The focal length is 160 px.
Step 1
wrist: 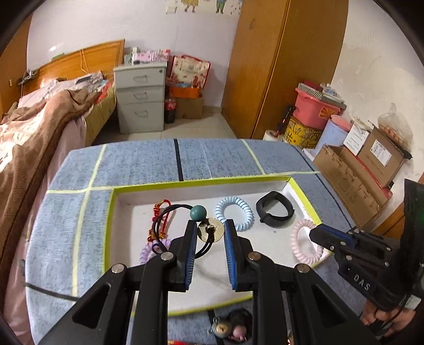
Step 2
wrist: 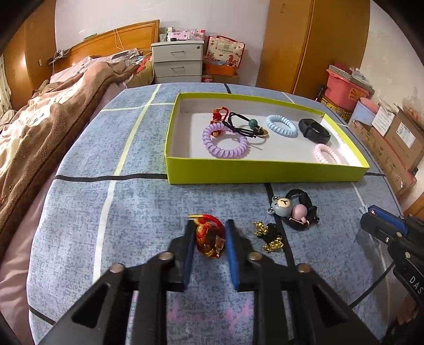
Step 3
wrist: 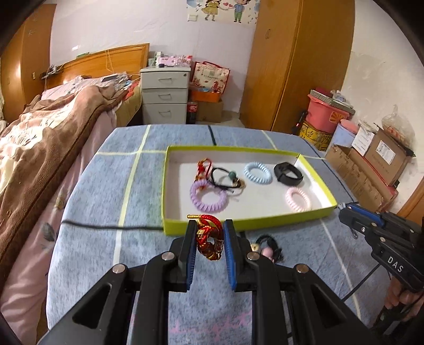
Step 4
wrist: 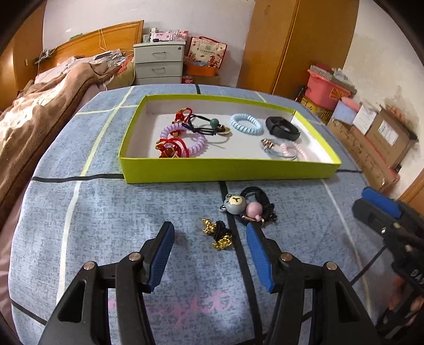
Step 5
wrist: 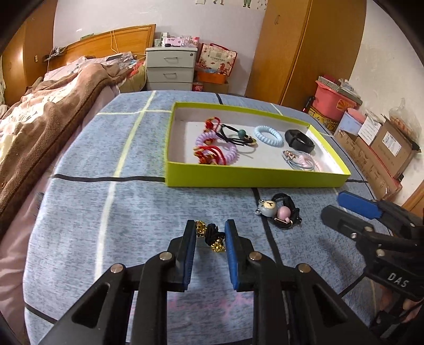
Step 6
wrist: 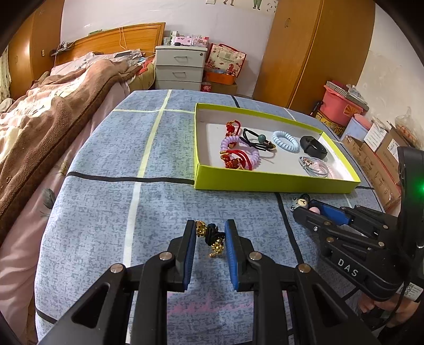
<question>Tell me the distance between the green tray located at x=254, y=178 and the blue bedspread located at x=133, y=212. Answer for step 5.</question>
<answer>approximately 4.9 in</answer>
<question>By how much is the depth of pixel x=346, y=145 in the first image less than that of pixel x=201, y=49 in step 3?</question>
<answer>22.8 in</answer>
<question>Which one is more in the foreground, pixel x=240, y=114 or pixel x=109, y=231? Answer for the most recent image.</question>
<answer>pixel x=109, y=231</answer>
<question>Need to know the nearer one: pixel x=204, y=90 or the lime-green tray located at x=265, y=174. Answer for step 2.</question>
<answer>the lime-green tray located at x=265, y=174</answer>
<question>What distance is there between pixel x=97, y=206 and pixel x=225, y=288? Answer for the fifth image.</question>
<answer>approximately 5.4 in</answer>
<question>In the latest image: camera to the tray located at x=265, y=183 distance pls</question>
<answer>approximately 6.5 in</answer>
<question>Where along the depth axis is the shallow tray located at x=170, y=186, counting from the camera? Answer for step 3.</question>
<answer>approximately 9.5 in</answer>
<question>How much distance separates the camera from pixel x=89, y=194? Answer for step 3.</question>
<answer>approximately 8.0 in</answer>
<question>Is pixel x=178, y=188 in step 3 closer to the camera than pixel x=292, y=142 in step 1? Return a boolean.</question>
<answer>true</answer>
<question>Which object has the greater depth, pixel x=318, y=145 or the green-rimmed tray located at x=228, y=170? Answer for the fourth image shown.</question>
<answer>pixel x=318, y=145</answer>
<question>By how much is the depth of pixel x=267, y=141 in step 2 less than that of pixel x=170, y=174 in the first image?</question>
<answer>2.2 in</answer>
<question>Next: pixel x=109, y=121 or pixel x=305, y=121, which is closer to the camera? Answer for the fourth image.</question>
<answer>pixel x=109, y=121</answer>
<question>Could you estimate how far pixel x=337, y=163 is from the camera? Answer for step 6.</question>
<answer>approximately 9.7 in</answer>
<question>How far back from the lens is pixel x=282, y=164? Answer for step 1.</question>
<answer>approximately 13.0 in</answer>
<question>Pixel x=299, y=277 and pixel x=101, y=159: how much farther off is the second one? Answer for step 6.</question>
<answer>approximately 4.4 in</answer>
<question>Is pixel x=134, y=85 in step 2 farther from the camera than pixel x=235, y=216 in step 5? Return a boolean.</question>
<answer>true</answer>
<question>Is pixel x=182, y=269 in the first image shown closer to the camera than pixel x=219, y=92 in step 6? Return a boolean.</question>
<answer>true</answer>
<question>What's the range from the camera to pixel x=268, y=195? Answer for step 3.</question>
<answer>approximately 10.0 in</answer>
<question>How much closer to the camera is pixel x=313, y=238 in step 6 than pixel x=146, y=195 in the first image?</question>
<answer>2.3 in</answer>
